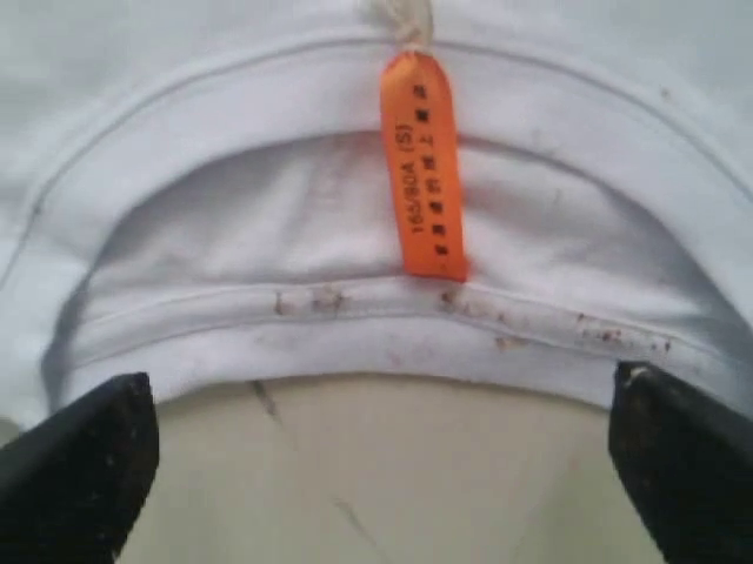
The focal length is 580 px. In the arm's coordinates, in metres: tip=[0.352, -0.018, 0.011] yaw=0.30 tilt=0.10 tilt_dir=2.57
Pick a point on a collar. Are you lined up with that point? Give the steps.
Collar: at (353, 317)
Where the gripper would land: (387, 355)
Error right in the picture: about -0.008 m
Error up in the picture: about 0.010 m
Picture right, in the arm's axes = (cos(yaw), sin(yaw)) = (cos(0.30), sin(0.30)) = (0.955, 0.296)
Picture up, in the arm's axes = (-sin(yaw), cos(yaw)) = (-0.296, 0.955)
Move = error right * picture right + error up * picture up = -0.008 * (0.955, 0.296) + 0.010 * (-0.296, 0.955) = (-0.011, 0.007) m
New position = tip + move = (0.352, -0.018) + (-0.011, 0.007) = (0.341, -0.011) m
Length of the move = sqrt((-0.011)^2 + 0.007^2) = 0.013 m
Lined up (within 0.02 m)? 0.013 < 0.02, so yes
